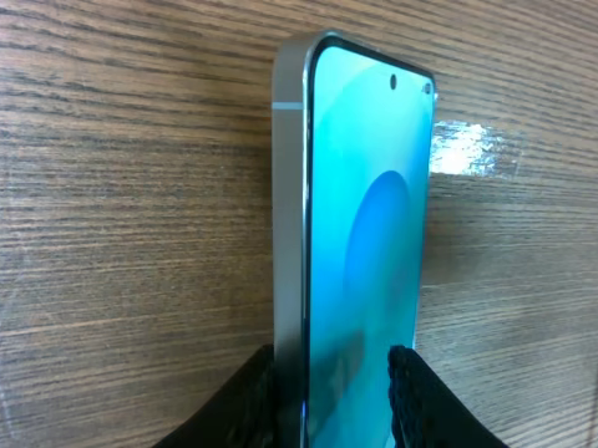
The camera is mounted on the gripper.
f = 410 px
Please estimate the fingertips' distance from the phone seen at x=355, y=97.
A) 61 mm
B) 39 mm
A)
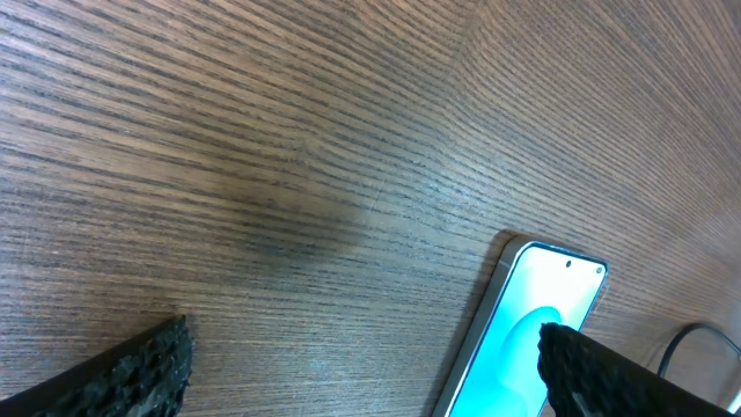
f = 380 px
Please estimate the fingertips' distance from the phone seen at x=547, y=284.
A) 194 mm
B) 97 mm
B)
